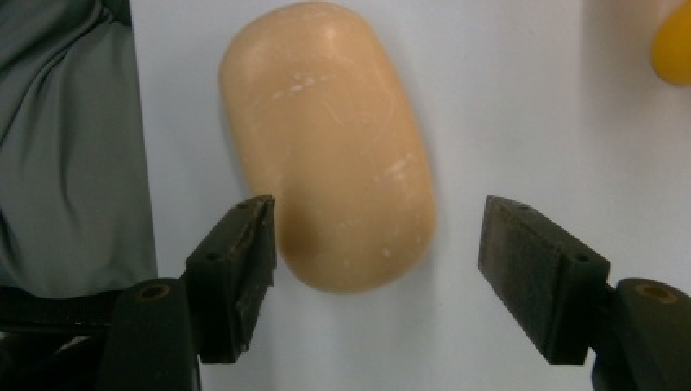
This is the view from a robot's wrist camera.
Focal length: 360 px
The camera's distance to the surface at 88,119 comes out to 0.183m.
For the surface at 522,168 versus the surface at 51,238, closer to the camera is the surface at 522,168.
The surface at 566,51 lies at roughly 0.132m from the camera.
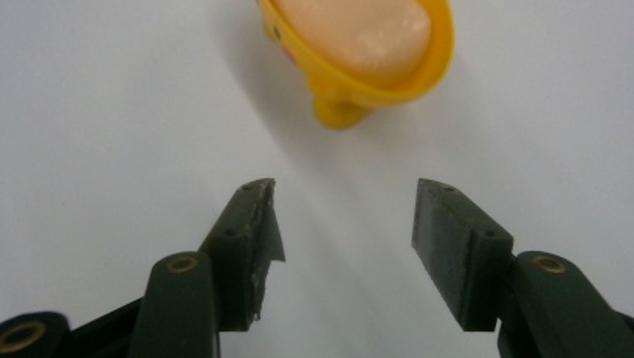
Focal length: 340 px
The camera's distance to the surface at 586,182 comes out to 0.190m.
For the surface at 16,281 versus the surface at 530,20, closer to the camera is the surface at 16,281.
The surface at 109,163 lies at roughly 0.171m from the camera.
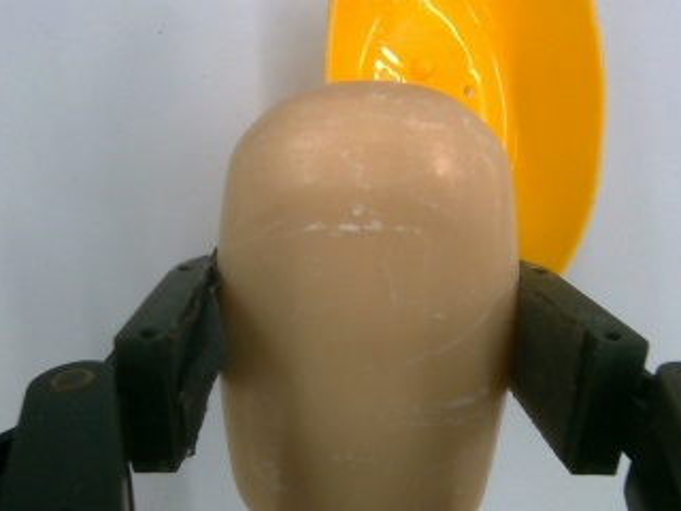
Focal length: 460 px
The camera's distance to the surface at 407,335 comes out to 0.078m.
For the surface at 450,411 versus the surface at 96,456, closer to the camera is the surface at 96,456.
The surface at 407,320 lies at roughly 0.078m from the camera.
